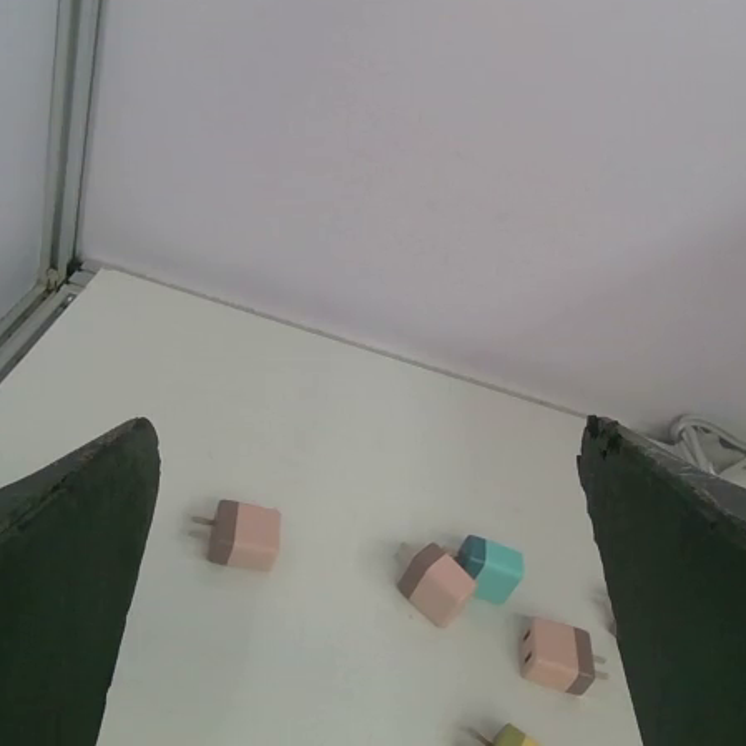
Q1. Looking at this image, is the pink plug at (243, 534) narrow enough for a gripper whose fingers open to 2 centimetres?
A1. Nope.

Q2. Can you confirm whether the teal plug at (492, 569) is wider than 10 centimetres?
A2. Nope.

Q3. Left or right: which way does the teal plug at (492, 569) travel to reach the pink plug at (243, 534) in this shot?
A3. Left.

